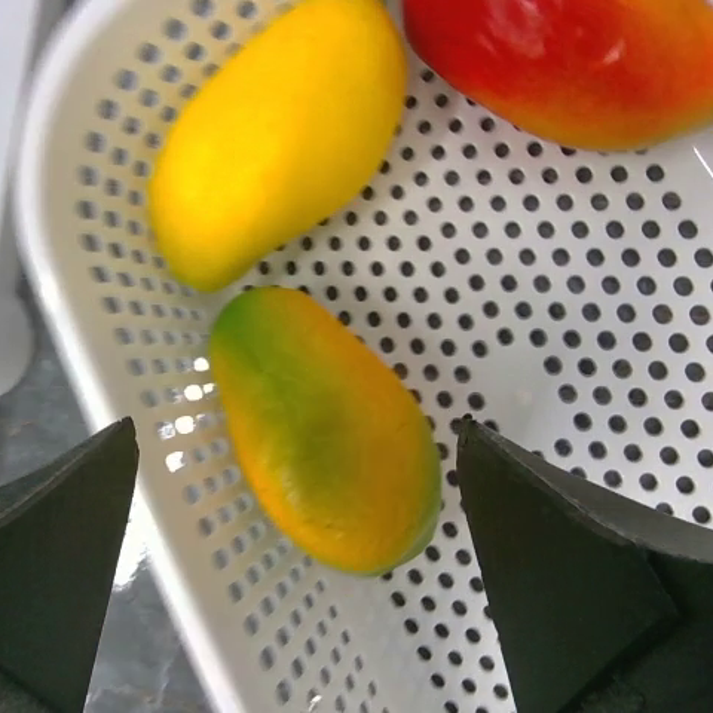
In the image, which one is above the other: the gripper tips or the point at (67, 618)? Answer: The gripper tips appear above the point at (67, 618) in the image.
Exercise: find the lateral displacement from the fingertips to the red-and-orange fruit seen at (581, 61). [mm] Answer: 87 millimeters to the right or so.
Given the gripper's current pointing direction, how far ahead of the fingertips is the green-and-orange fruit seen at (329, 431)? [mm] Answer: 21 millimeters more.
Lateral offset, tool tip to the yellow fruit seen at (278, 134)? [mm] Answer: For the yellow fruit seen at (278, 134): 6 millimeters to the left.
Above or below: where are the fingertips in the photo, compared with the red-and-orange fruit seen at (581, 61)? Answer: The fingertips appear below the red-and-orange fruit seen at (581, 61) in the photo.
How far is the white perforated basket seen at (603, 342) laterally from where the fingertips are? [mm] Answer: Around 118 millimeters to the right.
